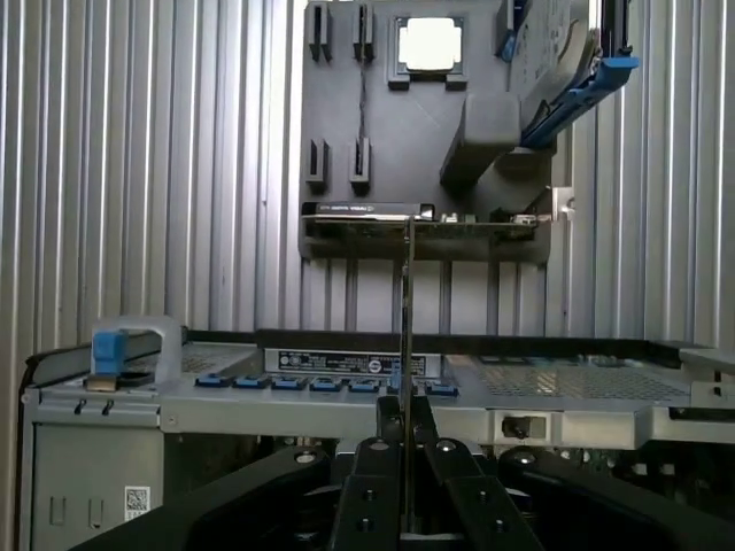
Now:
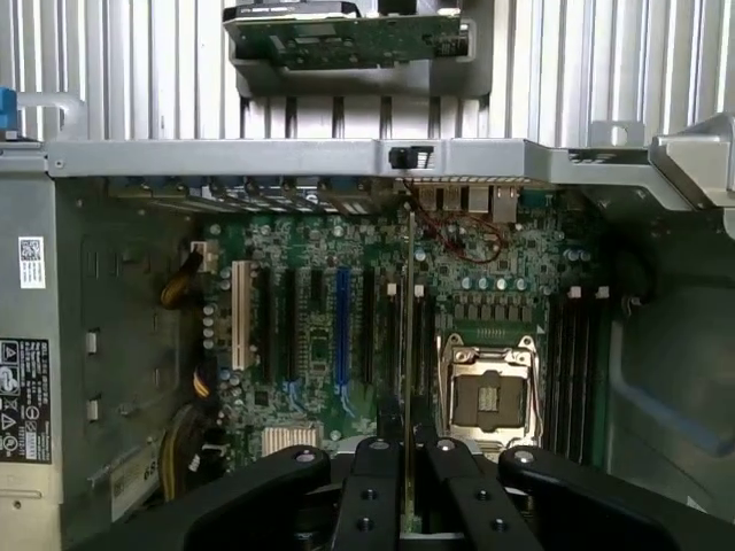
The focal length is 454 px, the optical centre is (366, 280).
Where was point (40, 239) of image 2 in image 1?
[147, 489]
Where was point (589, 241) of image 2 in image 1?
hidden
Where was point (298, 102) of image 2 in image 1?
[359, 264]
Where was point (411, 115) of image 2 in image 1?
[471, 278]
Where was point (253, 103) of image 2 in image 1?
[314, 263]
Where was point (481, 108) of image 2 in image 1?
[539, 271]
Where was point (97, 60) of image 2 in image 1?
[159, 216]
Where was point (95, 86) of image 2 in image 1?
[157, 241]
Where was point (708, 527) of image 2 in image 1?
on the gripper
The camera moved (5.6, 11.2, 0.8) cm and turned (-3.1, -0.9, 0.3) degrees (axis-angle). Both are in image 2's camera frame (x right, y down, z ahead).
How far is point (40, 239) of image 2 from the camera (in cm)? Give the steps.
Same point in image 1: (147, 489)
Lens distortion: small
Corrected for the turn = (147, 489) rotated by (3.1, 0.9, -0.3) degrees = (162, 460)
Parallax in y = 460 - 239 = 221 px
Pixels from centre = 460 - 280 = 180 px
Depth = (focal length · move down - pixels from centre · move ahead) / parallax = (454 · 11.2 - 180 · 0.8) / 221 = (5084.8 - 144) / 221 = 4940.8 / 221 = 22.4 cm
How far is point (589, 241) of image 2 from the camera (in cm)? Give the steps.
Same point in image 1: hidden, so can't triangulate
Estimated depth ≈ 34.5 cm
